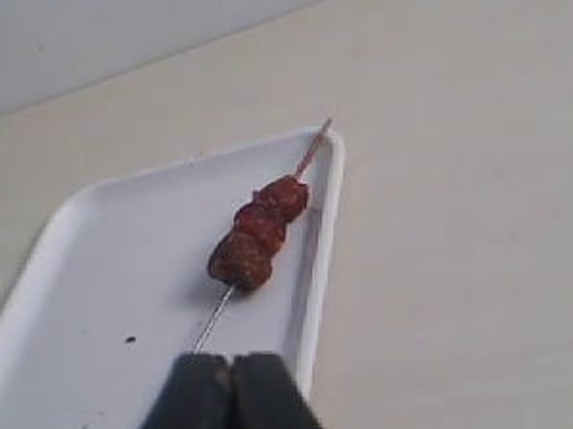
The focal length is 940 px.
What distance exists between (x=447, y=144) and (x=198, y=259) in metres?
0.140

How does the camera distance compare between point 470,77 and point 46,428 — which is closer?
point 46,428

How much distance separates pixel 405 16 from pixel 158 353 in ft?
0.899

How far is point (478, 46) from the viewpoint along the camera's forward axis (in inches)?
20.96

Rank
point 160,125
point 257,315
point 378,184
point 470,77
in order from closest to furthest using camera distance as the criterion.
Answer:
point 257,315 < point 378,184 < point 470,77 < point 160,125

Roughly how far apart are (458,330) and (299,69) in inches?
10.31

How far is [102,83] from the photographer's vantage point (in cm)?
71.8

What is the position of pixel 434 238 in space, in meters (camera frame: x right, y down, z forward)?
(0.066, 0.010, 0.430)

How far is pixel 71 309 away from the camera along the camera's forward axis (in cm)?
50.3

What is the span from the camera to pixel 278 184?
48.4 centimetres

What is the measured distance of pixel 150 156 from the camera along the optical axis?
0.599 m

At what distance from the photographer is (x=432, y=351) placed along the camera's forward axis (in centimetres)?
38.2

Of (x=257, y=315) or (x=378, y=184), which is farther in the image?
(x=378, y=184)

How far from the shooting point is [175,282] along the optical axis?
0.482 metres

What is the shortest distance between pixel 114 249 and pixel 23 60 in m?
0.267

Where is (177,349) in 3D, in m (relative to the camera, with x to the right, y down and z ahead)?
(-0.051, 0.063, 0.444)

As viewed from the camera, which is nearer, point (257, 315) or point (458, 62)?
point (257, 315)

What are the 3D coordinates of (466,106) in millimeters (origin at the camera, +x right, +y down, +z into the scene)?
(93, -56, 494)

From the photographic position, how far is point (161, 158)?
23.22 inches

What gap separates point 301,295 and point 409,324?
59mm

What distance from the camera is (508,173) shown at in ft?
1.452

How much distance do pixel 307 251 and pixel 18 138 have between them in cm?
33.6

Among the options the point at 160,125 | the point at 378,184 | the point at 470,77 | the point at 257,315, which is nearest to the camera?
the point at 257,315
